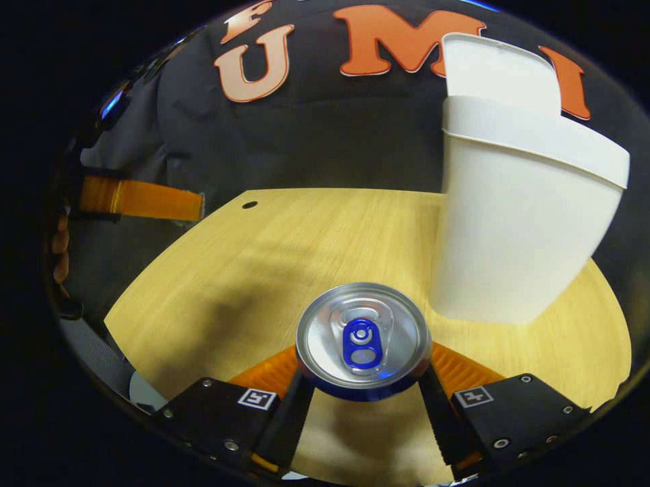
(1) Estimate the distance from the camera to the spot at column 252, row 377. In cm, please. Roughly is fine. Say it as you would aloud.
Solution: Nine centimetres.
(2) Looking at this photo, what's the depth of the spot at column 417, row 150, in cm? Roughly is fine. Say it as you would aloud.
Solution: Forty-three centimetres.
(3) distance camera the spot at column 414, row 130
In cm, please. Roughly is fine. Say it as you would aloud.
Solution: Forty centimetres.
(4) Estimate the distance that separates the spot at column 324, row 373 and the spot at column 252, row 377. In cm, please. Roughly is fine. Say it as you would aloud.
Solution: Five centimetres.
